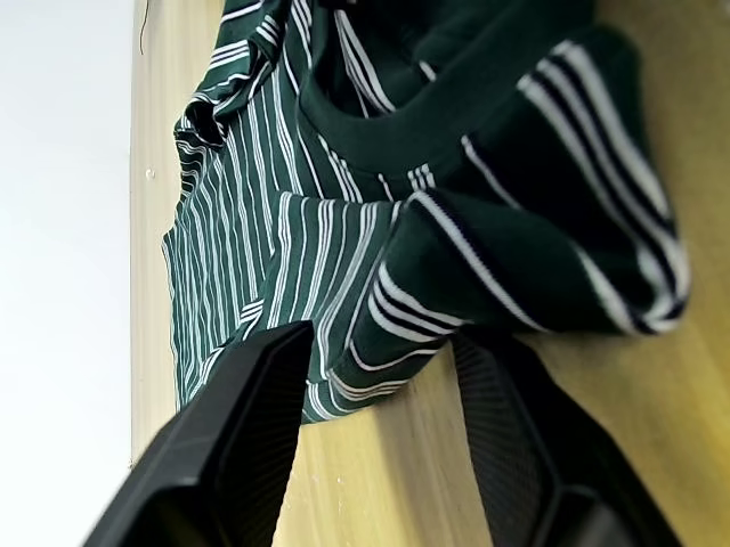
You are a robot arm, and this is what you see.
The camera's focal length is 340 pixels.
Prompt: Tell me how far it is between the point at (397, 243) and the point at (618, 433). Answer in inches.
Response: Best guess: 2 in.

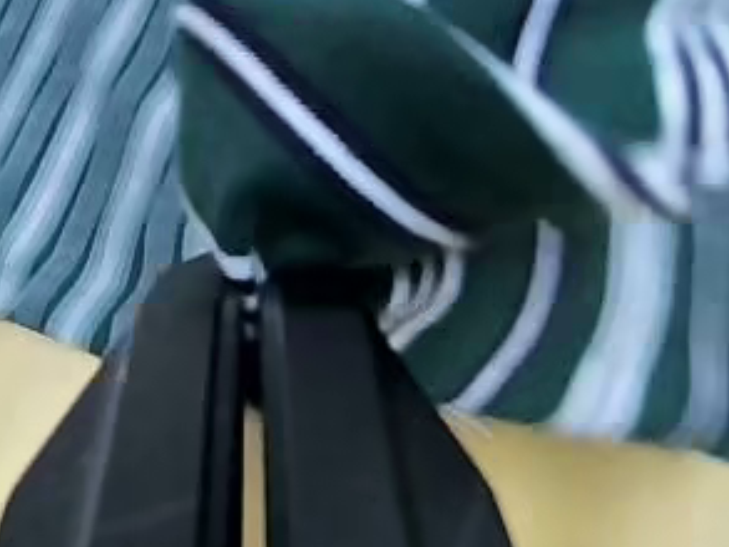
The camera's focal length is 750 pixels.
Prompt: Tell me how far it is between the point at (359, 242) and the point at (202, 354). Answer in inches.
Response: Best guess: 1 in.

